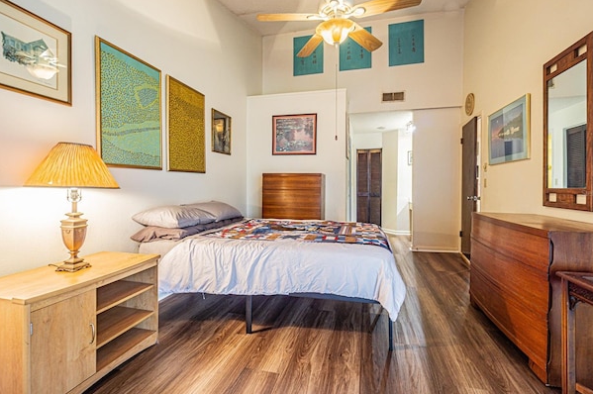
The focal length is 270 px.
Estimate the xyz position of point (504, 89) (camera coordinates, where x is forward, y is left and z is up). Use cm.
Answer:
(295, -233, 121)

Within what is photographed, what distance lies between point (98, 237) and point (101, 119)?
900 millimetres

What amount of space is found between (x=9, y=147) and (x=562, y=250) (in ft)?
10.1

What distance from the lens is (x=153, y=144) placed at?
8.40ft

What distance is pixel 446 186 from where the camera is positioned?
14.6 feet

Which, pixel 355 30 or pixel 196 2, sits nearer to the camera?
pixel 355 30

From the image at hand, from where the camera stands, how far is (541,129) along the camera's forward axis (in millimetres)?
2289

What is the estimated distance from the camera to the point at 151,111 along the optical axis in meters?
2.54

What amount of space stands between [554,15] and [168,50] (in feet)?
11.3

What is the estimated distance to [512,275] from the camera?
5.80 ft

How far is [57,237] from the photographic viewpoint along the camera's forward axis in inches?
71.0

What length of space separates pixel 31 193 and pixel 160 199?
3.46 ft

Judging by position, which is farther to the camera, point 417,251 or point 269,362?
point 417,251

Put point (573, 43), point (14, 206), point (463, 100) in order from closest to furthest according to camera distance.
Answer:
1. point (14, 206)
2. point (573, 43)
3. point (463, 100)

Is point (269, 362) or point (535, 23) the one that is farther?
point (535, 23)

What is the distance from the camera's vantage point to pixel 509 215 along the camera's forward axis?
2221 millimetres

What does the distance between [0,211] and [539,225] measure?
315 centimetres

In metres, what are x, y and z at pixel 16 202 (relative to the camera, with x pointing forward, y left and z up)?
(1.58, 1.63, -0.03)

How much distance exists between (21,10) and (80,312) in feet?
5.75

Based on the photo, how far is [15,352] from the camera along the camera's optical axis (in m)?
1.17

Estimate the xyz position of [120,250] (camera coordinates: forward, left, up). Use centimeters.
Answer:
(224, 145, -44)

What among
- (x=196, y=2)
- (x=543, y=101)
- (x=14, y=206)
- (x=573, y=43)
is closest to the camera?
(x=14, y=206)

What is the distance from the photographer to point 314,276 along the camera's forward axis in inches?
74.2
